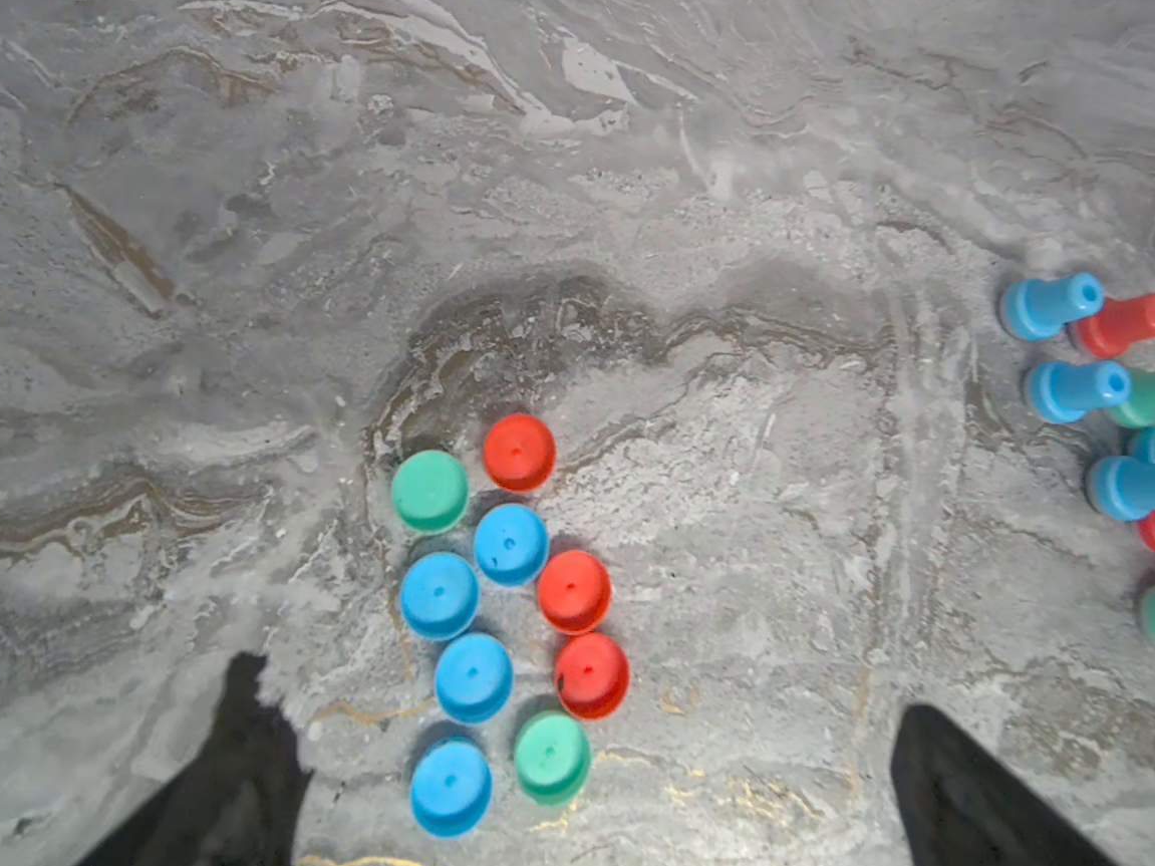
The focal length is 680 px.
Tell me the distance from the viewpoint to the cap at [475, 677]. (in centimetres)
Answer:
22.6 centimetres
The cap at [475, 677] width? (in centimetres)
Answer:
2.6 centimetres
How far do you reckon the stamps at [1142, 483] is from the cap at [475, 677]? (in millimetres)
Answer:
282 millimetres
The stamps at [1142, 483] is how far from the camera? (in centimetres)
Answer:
28.4 centimetres
